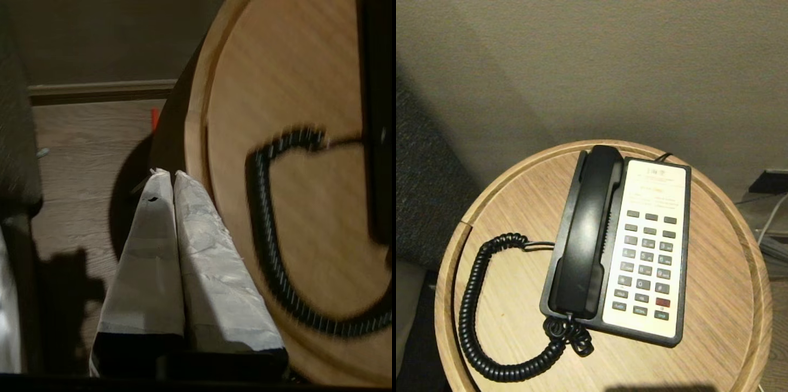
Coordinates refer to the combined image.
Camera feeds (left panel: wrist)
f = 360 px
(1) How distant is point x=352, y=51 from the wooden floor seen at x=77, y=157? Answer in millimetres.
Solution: 625 millimetres
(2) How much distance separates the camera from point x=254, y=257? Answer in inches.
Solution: 10.7 inches
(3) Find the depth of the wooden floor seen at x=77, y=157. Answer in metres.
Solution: 0.800 metres
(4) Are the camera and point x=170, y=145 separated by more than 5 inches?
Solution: yes
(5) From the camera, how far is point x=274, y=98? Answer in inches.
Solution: 11.6 inches
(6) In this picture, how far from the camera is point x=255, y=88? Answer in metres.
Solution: 0.289 metres
